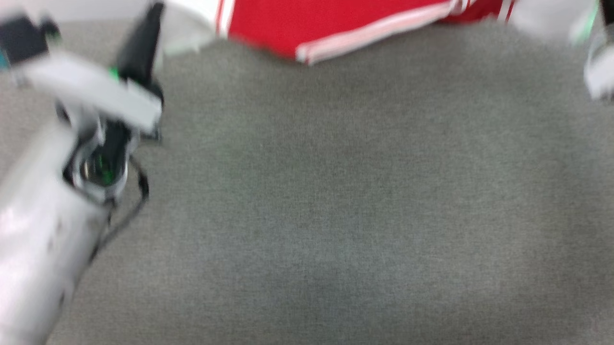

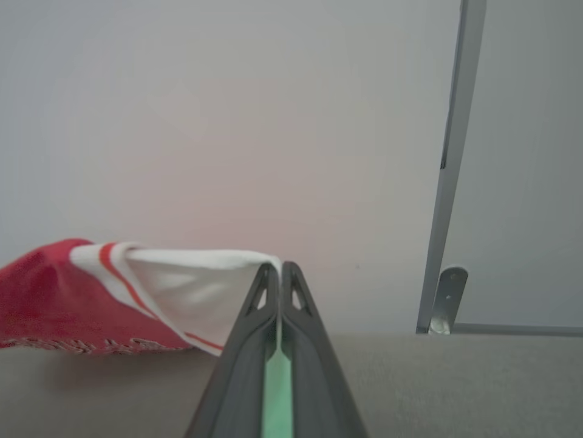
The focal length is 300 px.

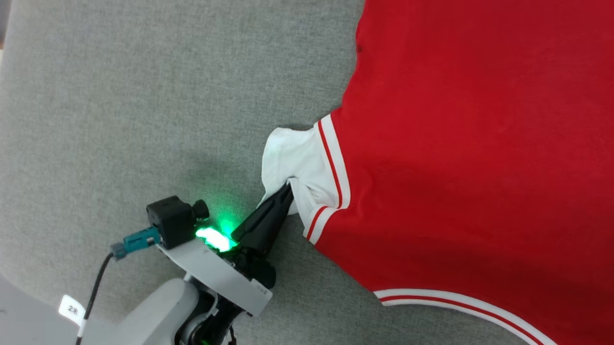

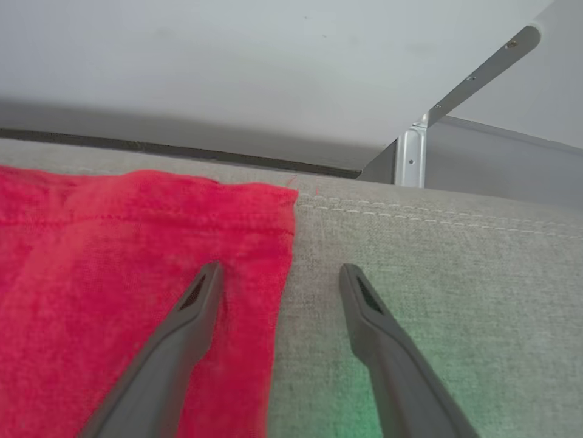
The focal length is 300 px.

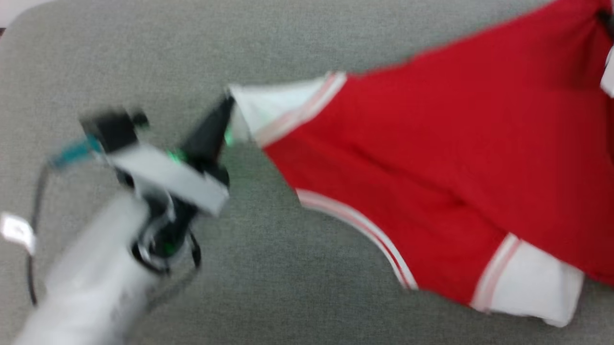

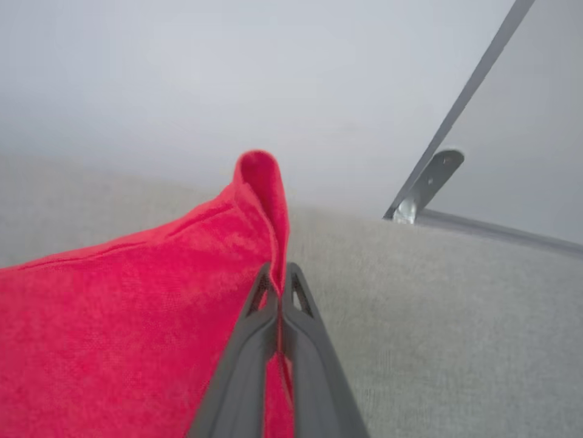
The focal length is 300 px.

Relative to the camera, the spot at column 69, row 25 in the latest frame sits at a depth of 30 cm.
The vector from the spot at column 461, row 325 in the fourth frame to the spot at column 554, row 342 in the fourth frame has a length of 6 cm.
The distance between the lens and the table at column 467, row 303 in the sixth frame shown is 26 cm.
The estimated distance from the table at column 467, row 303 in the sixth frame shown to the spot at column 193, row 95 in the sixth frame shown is 36 cm.
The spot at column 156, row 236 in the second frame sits 48 cm from the camera.
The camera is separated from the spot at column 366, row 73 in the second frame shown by 34 cm.
